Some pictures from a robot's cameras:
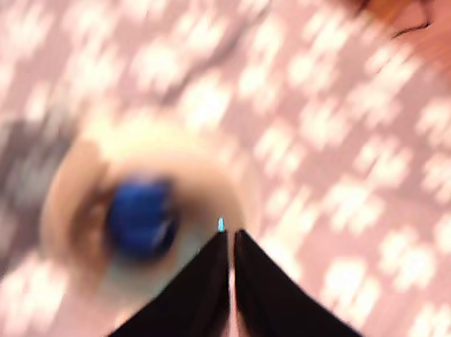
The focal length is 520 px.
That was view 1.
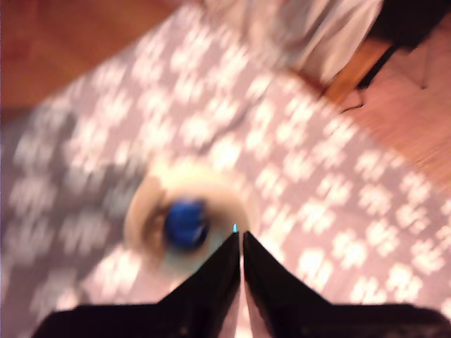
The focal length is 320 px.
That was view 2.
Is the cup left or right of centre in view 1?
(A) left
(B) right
(A)
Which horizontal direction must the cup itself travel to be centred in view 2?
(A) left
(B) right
(B)
